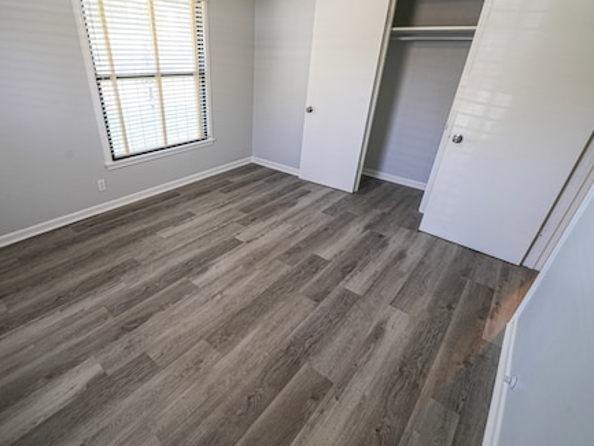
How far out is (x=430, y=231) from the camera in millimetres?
3123

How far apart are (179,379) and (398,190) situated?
343cm

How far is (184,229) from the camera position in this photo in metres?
2.70

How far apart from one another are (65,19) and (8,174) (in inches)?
52.4

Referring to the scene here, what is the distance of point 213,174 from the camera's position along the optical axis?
393 centimetres

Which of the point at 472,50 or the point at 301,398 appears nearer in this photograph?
the point at 301,398

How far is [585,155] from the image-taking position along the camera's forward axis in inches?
96.6

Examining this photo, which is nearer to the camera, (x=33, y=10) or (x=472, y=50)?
(x=33, y=10)

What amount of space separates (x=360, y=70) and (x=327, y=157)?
100 cm

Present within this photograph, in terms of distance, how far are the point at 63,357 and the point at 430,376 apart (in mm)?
2016

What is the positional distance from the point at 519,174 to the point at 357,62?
1813 millimetres

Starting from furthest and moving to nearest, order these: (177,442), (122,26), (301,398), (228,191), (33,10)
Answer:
(228,191), (122,26), (33,10), (301,398), (177,442)

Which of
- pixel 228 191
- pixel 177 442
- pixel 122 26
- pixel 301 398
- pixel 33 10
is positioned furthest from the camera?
pixel 228 191

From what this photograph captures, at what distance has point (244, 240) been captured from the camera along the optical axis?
2650mm

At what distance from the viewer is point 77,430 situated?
3.87 ft

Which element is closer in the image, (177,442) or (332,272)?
(177,442)

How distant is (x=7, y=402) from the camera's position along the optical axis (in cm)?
121

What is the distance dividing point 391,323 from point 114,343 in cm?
172

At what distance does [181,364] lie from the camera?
154 cm

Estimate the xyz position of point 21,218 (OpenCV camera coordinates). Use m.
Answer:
(-2.43, -0.03, 2.21)

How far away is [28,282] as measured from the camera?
6.09 feet

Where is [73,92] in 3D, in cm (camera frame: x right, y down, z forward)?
(-196, -114, 227)

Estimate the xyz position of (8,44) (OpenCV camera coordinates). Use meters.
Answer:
(-2.12, -1.31, 1.83)
